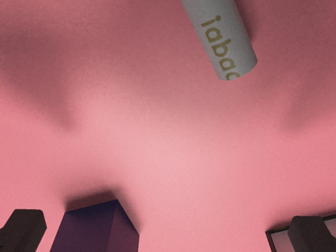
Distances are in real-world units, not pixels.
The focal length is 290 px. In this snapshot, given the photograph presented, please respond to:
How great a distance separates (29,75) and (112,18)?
3.9cm

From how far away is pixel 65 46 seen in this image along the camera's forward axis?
0.337 ft

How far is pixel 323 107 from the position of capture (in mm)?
115

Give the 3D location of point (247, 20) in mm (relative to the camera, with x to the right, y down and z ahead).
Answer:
(27, -36, 98)

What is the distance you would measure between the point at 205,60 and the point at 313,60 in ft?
0.13

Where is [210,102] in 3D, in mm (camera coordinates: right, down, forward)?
(17, -9, 114)

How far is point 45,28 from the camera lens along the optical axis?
0.10 metres

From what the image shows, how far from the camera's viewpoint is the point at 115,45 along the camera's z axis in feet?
0.34

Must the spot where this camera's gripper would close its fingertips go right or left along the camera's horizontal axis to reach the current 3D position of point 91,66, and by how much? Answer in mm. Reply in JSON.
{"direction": "left", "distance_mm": 28}

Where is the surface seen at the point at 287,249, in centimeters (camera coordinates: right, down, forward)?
(6.0, 6.2, 14.5)

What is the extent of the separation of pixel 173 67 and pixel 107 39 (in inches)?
1.00

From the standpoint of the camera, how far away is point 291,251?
143 millimetres

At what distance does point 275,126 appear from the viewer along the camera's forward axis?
0.394 feet

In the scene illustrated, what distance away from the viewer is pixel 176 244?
0.529 feet

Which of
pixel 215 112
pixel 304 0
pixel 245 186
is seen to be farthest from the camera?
pixel 245 186

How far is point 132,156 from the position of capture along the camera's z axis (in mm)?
128

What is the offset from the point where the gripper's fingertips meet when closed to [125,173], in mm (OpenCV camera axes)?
(-19, -10, 39)

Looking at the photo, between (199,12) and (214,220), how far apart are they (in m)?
0.11

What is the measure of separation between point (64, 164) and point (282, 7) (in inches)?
4.26

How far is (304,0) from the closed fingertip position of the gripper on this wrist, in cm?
8.5

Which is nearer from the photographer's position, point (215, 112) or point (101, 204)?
point (215, 112)

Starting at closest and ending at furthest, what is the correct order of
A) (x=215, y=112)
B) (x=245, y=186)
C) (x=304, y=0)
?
1. (x=304, y=0)
2. (x=215, y=112)
3. (x=245, y=186)

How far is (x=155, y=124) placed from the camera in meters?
0.12

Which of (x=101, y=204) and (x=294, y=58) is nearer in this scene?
(x=294, y=58)

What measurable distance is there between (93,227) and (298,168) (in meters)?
0.10
